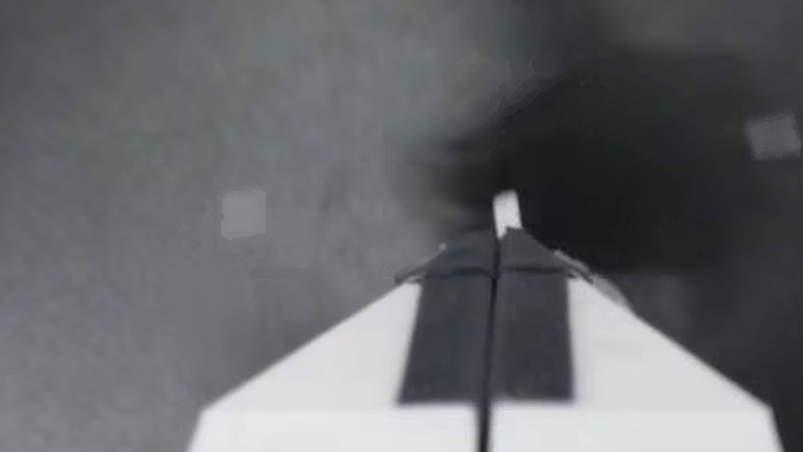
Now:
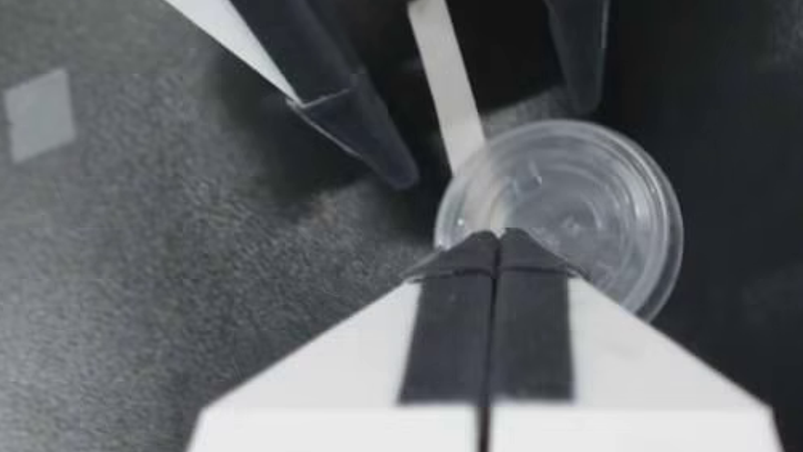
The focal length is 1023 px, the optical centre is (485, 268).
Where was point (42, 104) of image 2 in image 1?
[247, 207]
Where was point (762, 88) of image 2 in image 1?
[689, 288]
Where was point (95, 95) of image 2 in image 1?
[284, 209]
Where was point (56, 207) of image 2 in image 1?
[245, 270]
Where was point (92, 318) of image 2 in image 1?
[256, 340]
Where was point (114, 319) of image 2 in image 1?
[271, 343]
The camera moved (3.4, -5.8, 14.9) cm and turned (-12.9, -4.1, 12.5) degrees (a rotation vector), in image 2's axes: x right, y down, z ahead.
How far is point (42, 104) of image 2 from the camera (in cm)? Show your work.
Same point in image 1: (247, 207)
Lens distortion: small
With the camera's turn undone = (247, 207) rotated by (12.9, 4.1, -12.5) degrees = (283, 20)
Shift in x = 283 - 42 = 241 px
Pixels from centre = 283 - 485 = -202 px
Depth = (focal length * move right - pixels from centre * move ahead) / shift = (1023 * 3.4 - (-202) * 14.9) / 241 = (3478.2 - (-3009.8)) / 241 = 6488 / 241 = 26.9 cm
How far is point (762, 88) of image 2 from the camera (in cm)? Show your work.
Same point in image 1: (689, 288)
Lens distortion: small
With the camera's turn undone = (689, 288) rotated by (12.9, 4.1, -12.5) degrees = (746, -1)
Shift in y = -1 - 88 = -89 px
Pixels from centre = -1 - 268 = -269 px
Depth = (focal length * move down - pixels from centre * move ahead) / shift = (1023 * (-5.8) - (-269) * 14.9) / (-89) = (-5933.4 - (-4008.1)) / (-89) = -1925.3 / (-89) = 21.6 cm
